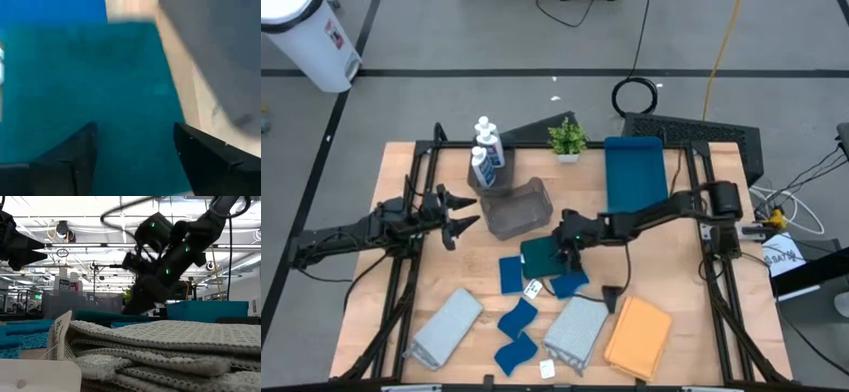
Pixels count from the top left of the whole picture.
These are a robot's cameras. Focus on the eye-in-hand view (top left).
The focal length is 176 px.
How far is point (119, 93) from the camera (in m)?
0.111
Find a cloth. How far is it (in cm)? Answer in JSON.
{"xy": [82, 81], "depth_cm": 11.0}
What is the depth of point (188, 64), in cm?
15.6
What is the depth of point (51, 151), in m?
0.067
